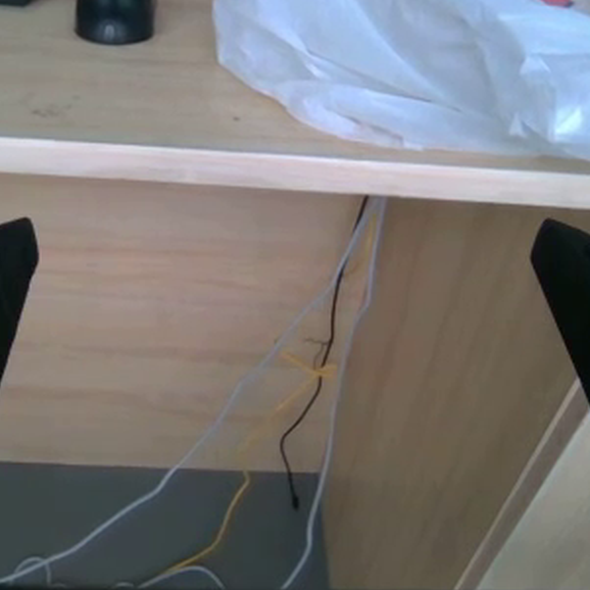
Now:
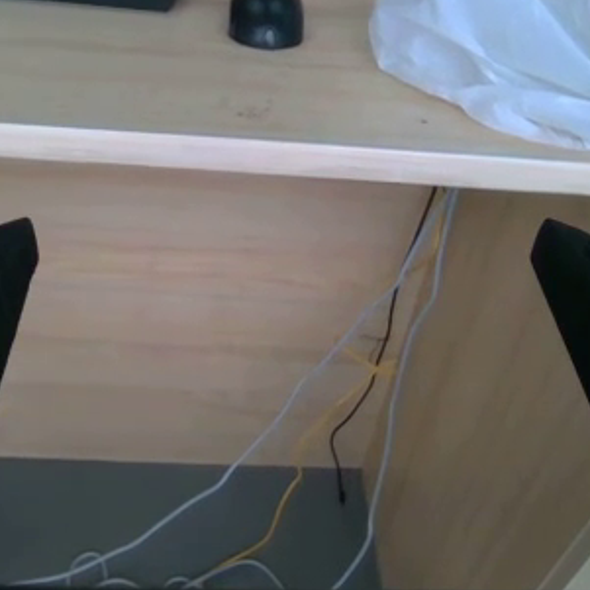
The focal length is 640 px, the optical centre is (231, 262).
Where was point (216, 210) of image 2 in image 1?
[145, 210]
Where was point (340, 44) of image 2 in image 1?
[191, 38]
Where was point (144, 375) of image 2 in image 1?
[87, 376]
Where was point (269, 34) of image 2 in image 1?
[109, 28]
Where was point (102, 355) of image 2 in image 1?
[44, 356]
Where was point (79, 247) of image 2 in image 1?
hidden
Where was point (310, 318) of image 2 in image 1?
[250, 320]
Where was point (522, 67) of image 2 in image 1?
[337, 60]
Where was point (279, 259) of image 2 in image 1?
[213, 260]
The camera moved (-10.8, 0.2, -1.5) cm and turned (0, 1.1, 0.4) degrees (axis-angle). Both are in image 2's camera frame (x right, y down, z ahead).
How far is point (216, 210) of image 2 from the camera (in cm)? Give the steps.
Match in image 1: (145, 210)
Lens distortion: small
With the camera's turn undone = (145, 210) rotated by (0, -1.1, -0.4) degrees = (132, 211)
Disparity in x = 132 - 216 = -84 px
Pixels from centre = 132 - 231 = -99 px
Depth = (focal length * move right - pixels from centre * move ahead) / disparity = (640 * (-10.8) - (-99) * (-1.5)) / (-84) = (-6912 - 148.5) / (-84) = -7060.5 / (-84) = 84.1 cm
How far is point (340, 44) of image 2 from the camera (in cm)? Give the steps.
Match in image 1: (191, 38)
Lens distortion: small
With the camera's turn undone = (191, 38) rotated by (0, -1.1, -0.4) degrees = (177, 38)
Disparity in x = 177 - 340 = -163 px
Pixels from centre = 177 - 231 = -54 px
Depth = (focal length * move right - pixels from centre * move ahead) / disparity = (640 * (-10.8) - (-54) * (-1.5)) / (-163) = (-6912 - 81) / (-163) = -6993 / (-163) = 42.9 cm
